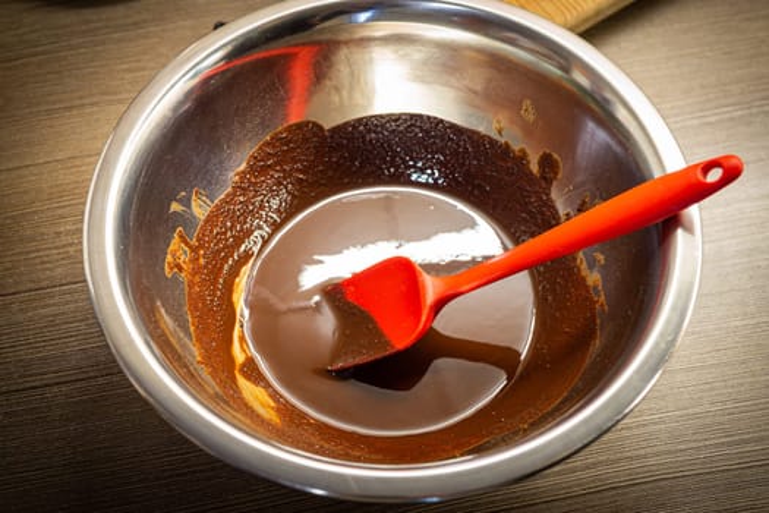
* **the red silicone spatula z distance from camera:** 0.702 m
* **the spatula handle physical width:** 0.019 m
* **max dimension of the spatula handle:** 0.173 m
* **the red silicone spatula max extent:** 0.248 m
